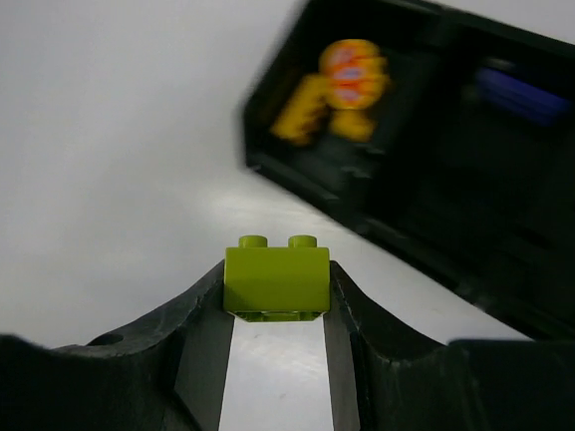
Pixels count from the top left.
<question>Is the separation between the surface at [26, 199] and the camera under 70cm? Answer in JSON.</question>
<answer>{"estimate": true}</answer>
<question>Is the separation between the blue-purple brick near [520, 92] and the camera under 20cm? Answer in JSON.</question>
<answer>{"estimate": false}</answer>
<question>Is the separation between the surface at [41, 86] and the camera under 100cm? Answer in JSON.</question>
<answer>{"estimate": true}</answer>
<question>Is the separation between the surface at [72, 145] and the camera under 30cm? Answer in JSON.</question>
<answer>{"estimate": false}</answer>
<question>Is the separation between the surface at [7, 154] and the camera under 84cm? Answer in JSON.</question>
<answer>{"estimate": true}</answer>
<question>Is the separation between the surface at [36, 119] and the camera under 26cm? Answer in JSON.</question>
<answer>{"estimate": false}</answer>
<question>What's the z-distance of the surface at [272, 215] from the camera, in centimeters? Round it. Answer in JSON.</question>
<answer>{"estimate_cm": 39}</answer>
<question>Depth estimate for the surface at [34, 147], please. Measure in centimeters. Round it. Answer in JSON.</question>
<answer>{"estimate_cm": 53}</answer>
